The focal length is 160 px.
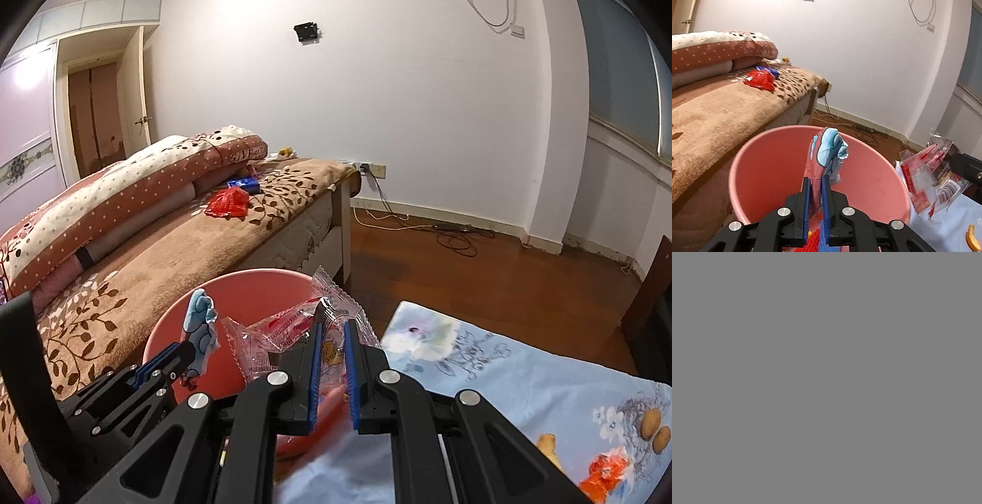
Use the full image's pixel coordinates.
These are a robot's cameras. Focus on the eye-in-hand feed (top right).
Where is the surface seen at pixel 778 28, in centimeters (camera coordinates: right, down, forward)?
(-51.1, -110.3, 146.4)

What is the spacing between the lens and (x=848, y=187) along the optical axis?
0.882 ft

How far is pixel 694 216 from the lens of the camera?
149mm

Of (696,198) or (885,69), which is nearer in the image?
(696,198)

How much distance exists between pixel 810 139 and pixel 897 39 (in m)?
1.577

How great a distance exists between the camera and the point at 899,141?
5.522 feet

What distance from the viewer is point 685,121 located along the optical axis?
19.6 centimetres

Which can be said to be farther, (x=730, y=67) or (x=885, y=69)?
(x=885, y=69)

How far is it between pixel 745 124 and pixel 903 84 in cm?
160.8

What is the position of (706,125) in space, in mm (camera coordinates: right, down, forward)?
(-205, -5, 215)

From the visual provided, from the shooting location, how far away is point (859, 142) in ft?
0.866

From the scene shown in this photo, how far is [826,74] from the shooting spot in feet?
5.298

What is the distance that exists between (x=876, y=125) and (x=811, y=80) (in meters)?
1.170

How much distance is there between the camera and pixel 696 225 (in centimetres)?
15.0

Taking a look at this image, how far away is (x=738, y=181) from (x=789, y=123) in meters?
0.439

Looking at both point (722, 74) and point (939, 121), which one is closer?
point (722, 74)

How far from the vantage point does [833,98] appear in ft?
5.589
